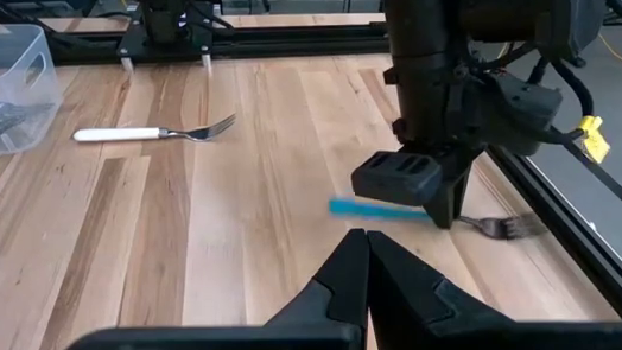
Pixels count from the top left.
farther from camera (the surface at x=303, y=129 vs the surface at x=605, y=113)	surface at x=605, y=113
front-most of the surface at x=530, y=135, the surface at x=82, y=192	surface at x=530, y=135
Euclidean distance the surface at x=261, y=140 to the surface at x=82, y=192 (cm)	17.9
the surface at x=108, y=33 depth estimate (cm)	59.7
